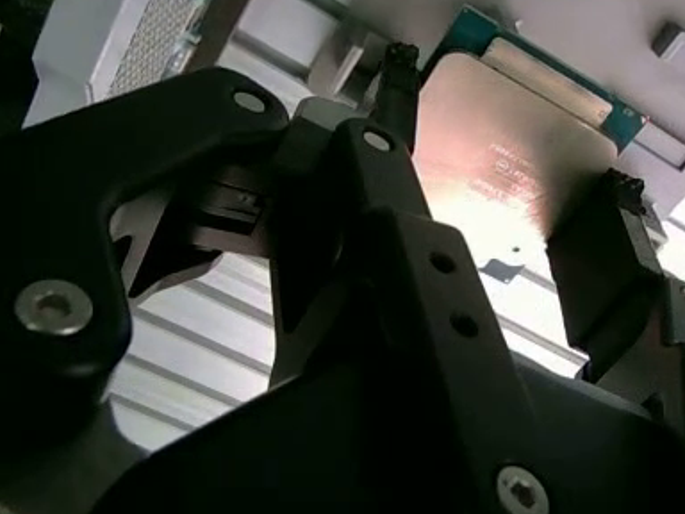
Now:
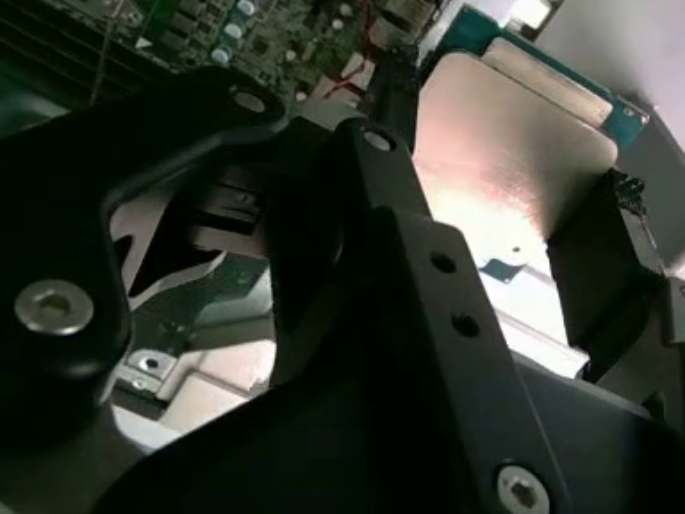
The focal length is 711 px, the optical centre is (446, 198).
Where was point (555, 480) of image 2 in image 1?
on the gripper
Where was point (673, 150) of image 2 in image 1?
hidden
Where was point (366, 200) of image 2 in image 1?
on the gripper
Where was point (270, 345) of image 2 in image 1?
hidden
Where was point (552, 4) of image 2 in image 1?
out of view
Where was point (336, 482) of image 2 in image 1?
on the gripper
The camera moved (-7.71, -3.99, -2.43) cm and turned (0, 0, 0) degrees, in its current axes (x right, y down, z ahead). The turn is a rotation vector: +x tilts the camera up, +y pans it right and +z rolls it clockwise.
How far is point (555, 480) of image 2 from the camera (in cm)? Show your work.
Match in image 1: it moves with the camera, so can't triangulate
Estimated depth: about 6.5 cm
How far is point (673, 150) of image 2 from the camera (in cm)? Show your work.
Match in image 1: hidden, so can't triangulate
Estimated depth: about 32.2 cm
